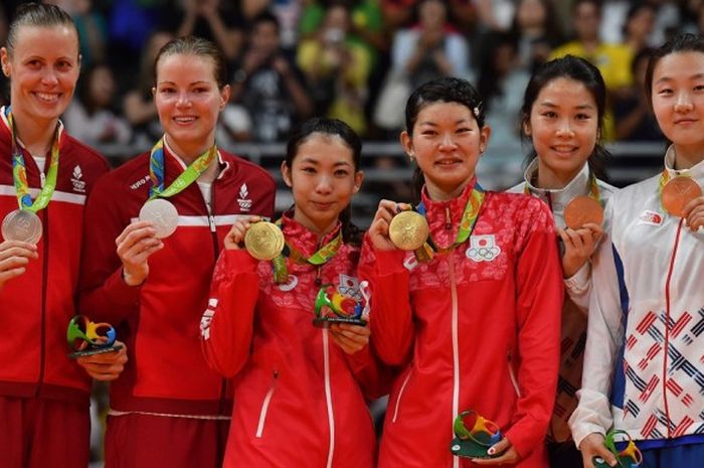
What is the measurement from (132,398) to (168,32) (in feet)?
37.7

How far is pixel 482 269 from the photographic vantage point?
28.5ft

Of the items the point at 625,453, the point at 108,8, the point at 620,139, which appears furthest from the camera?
the point at 108,8

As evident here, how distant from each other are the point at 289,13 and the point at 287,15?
3 cm

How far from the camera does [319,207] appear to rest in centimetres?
926

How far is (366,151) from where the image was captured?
61.5ft

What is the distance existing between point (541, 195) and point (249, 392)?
1.48 m

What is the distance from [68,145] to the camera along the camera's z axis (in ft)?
32.1

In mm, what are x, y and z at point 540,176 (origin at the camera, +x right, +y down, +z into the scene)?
(758, -230, 9672)

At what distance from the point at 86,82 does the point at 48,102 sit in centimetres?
1125

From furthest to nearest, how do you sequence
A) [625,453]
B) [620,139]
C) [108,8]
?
[108,8]
[620,139]
[625,453]

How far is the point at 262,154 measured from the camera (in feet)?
61.5

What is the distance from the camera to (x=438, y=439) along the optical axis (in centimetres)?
845

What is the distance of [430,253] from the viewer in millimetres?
8773

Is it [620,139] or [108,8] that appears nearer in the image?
[620,139]

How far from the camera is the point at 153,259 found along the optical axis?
9375mm

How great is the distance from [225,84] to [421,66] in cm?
970

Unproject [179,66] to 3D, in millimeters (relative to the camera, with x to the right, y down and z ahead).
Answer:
(-680, -658, 9492)

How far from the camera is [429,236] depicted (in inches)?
350

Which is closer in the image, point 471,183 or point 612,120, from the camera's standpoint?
point 471,183

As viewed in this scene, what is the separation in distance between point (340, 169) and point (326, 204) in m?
0.16

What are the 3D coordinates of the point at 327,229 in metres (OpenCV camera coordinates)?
(-0.10, -0.02, 9.42)

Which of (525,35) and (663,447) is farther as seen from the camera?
(525,35)
